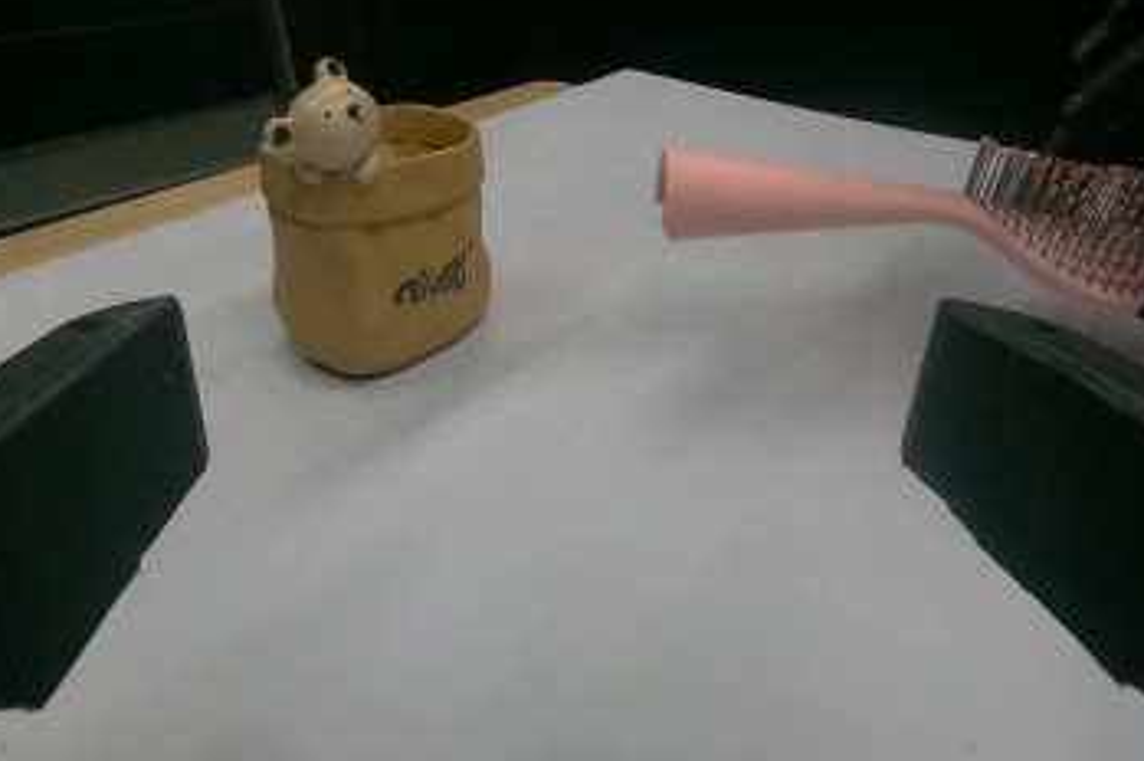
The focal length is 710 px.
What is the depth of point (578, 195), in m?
0.40
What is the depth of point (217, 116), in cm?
163.5
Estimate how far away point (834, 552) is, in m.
0.20
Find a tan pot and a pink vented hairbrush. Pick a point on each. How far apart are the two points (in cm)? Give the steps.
Tan pot: pixel (381, 280), depth ≈ 24.0 cm
Pink vented hairbrush: pixel (1103, 227), depth ≈ 22.3 cm
Gap across the image ≈ 23.1 cm
Depth gap = 24.0 - 22.3 = 1.7 cm
Straight-line distance = √(gap across the image² + depth gap²) = √(23.1² + 1.7²) = 23.2 cm
